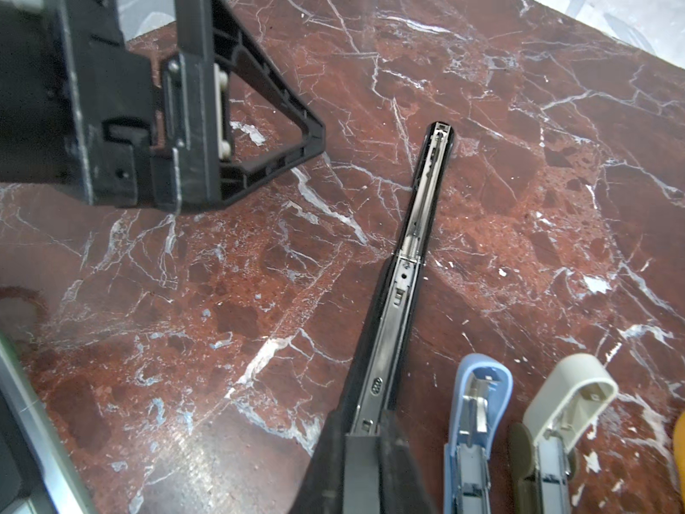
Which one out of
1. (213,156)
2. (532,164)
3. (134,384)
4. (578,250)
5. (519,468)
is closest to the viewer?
(213,156)

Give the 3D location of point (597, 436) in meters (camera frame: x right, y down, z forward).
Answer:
(0.169, 0.111, 0.181)

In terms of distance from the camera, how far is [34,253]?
242 millimetres

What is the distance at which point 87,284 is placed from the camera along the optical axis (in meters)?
0.231

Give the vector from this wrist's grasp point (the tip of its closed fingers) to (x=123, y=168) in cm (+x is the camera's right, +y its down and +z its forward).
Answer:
(-7.6, -7.8, 0.6)

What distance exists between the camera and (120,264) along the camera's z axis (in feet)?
0.778

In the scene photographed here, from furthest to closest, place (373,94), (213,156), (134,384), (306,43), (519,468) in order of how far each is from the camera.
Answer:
(306,43) → (373,94) → (134,384) → (519,468) → (213,156)

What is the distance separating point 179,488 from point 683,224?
17.69 inches

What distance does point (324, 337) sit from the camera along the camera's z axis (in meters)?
0.211

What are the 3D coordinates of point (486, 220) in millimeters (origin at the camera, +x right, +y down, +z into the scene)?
(131, -31, 255)

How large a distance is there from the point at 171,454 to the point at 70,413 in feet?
0.235

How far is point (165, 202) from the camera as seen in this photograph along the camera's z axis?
0.106 metres

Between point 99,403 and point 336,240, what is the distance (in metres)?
0.189

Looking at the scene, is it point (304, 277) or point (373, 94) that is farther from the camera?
point (373, 94)

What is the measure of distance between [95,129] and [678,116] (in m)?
0.530

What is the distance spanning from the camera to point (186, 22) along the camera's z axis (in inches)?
3.74

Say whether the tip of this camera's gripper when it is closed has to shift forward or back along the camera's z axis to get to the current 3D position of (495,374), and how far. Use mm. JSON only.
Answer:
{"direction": "forward", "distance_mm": 57}

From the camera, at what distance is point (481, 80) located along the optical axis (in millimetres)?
341

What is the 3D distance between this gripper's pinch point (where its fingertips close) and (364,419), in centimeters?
7.5

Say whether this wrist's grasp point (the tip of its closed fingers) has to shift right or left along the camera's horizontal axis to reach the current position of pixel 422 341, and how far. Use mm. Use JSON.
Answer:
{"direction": "right", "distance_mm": 55}

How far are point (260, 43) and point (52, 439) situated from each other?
0.403 meters

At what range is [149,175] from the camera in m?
0.106

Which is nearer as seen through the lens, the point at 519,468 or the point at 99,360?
the point at 519,468

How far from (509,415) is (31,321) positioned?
0.340 meters

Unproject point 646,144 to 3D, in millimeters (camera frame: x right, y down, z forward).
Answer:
(331, -115, 297)

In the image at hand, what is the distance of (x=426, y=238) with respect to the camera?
21.8 cm

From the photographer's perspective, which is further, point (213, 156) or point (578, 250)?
point (578, 250)
